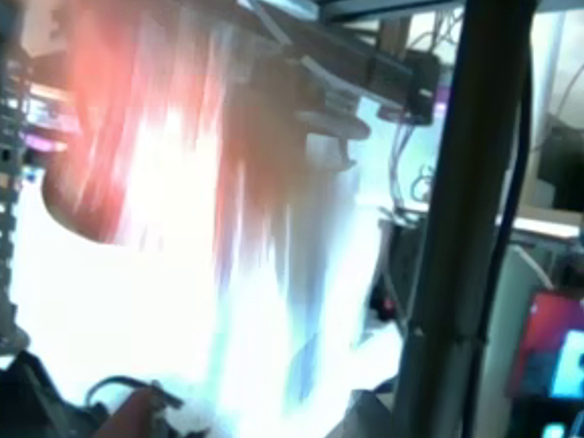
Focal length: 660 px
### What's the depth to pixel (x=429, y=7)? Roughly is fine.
~11 inches

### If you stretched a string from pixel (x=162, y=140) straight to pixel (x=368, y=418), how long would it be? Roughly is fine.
~12 inches

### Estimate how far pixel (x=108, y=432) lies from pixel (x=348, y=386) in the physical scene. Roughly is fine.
~19 inches

